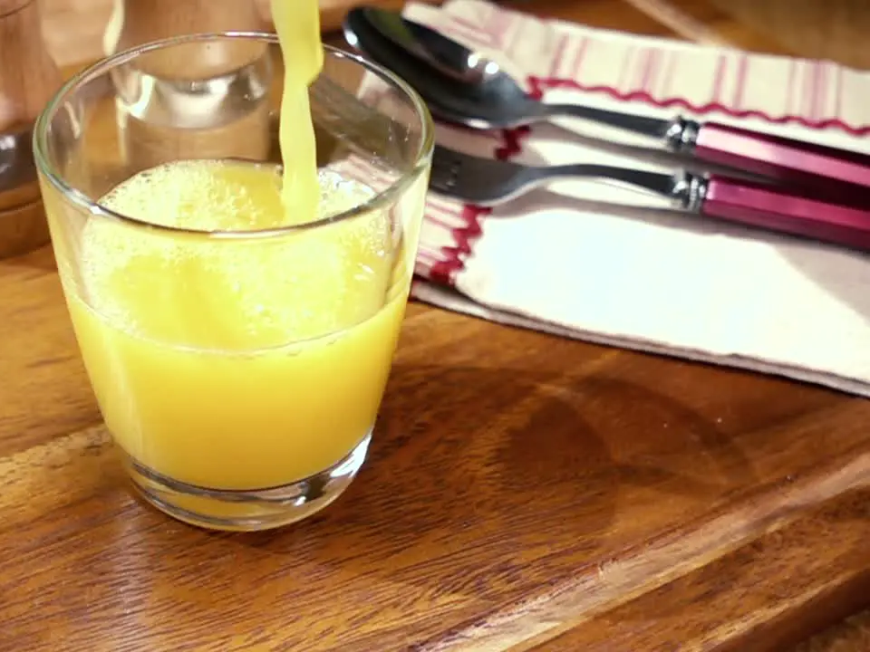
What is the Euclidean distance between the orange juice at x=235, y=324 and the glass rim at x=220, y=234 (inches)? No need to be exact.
Around 1 in
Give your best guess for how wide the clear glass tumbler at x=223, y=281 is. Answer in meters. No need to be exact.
Around 0.08 m
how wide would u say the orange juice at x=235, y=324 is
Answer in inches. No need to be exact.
Around 3 in
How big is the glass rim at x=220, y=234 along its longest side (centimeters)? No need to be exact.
Around 8 cm
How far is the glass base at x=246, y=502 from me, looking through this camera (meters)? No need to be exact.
Around 0.39 m
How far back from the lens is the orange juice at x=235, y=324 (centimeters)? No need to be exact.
Around 37 cm
